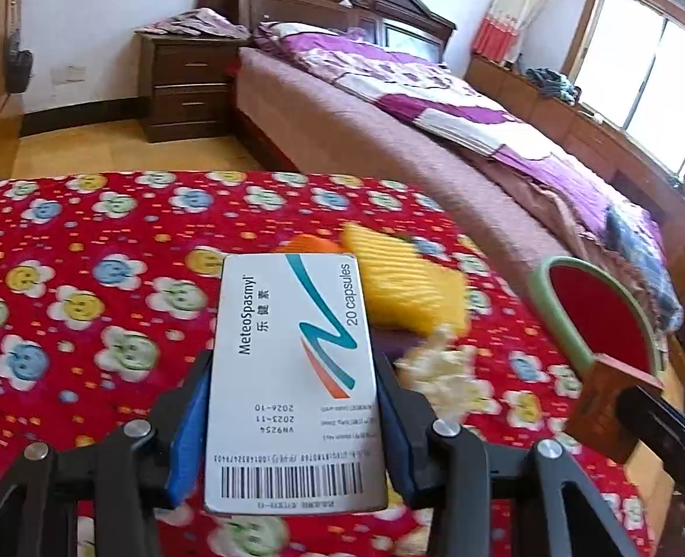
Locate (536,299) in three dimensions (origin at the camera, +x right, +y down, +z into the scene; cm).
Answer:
(21.5, 2.4, 35.6)

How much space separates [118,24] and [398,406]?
194.2 cm

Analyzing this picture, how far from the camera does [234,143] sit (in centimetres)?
162.1

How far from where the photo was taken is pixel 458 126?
3.409 feet

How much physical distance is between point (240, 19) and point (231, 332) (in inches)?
74.35

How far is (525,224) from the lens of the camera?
819 millimetres

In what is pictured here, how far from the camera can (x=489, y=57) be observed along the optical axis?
8.999ft

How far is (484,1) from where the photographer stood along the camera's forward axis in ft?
7.921

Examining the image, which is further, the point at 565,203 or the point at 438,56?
the point at 438,56

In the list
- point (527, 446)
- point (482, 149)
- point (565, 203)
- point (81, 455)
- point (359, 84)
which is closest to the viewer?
point (81, 455)

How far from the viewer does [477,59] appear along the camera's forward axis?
2841 millimetres

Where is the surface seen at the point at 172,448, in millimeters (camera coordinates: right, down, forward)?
(-37, 39, 68)

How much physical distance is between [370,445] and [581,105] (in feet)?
12.039

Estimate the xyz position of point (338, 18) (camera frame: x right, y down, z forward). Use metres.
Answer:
(0.030, -1.539, 1.746)

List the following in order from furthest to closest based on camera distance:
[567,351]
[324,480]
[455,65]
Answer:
[455,65], [567,351], [324,480]

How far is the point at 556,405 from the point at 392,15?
103.98 inches

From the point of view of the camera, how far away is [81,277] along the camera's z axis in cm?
21.0

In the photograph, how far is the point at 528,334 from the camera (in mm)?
316

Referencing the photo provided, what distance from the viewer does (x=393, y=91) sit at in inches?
48.70

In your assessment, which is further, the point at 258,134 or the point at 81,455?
the point at 258,134

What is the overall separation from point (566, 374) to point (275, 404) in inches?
12.04

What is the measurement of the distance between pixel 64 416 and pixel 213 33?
5.547ft

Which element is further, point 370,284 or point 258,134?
point 258,134
